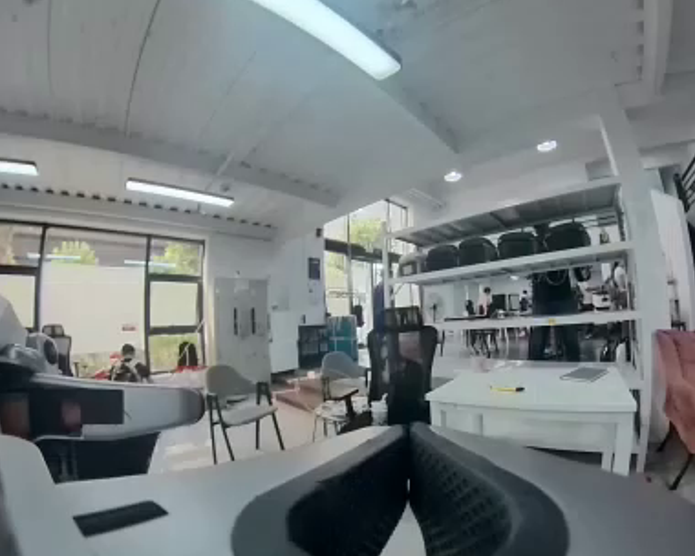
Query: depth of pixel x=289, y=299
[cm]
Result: 627.9 cm
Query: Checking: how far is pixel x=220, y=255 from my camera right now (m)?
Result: 5.527 m
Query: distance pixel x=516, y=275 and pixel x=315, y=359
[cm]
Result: 487.3 cm
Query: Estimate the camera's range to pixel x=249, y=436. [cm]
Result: 303.8 cm
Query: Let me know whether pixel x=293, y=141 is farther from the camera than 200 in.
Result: No
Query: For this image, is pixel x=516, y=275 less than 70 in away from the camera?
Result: No
